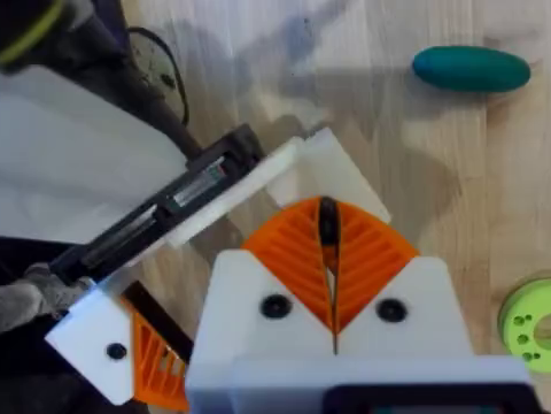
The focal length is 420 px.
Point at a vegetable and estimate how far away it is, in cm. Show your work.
Location: (472, 69)
Opposite edges: (412, 69), (530, 69)
Span in the image = 530 - 412 = 118 px
Actual span ≈ 8.9 cm
Distance = focal length · actual span / span in the image = 420 · 8.9 / 118 = 31.7 cm
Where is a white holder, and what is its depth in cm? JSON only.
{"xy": [340, 173], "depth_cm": 19.4}
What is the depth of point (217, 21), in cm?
34.4
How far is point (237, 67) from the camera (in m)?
0.353
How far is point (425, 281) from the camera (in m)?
0.152
